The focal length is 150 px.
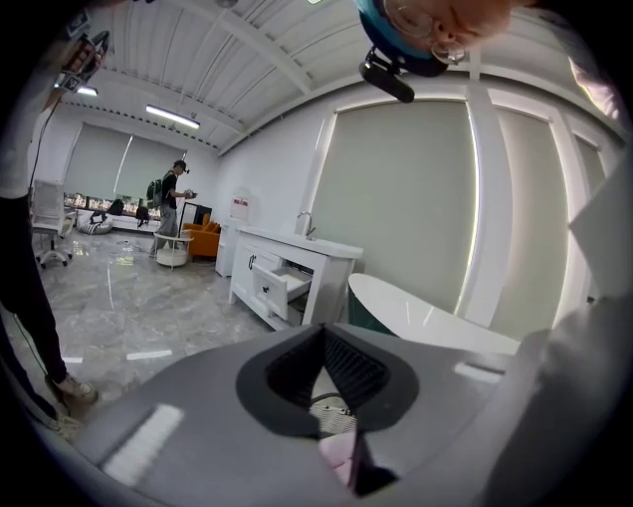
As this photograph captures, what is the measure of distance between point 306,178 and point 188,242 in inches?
82.55

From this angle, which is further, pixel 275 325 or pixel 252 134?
pixel 252 134

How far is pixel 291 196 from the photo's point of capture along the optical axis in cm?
163.6

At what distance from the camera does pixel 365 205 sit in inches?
49.97

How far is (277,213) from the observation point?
1754 millimetres

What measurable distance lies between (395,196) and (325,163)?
0.895 m

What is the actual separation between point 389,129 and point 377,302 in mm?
1590

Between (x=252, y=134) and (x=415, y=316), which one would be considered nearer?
(x=415, y=316)

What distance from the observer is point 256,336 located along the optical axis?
101.0cm

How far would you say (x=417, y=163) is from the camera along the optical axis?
1.001 metres

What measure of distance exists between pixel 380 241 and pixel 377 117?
1382mm

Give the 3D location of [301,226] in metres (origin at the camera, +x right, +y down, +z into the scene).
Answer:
(-0.157, -0.273, 1.490)

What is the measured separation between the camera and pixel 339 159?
56.80 inches

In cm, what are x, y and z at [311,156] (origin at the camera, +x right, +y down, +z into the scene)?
(-6.6, -109.6, 151.2)

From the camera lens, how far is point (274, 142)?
199.4 cm

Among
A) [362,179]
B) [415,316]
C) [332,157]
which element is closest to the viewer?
[415,316]

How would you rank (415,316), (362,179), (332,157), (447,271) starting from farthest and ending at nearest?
(332,157)
(362,179)
(447,271)
(415,316)

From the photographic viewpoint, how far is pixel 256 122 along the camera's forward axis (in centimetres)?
219.7

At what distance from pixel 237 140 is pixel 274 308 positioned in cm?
394.2

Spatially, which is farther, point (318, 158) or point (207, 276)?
point (207, 276)

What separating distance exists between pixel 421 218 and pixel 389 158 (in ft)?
2.076

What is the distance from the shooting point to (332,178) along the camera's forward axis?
148.2cm

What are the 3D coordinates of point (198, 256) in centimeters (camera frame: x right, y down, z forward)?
(-229.0, 6.6, 247.3)
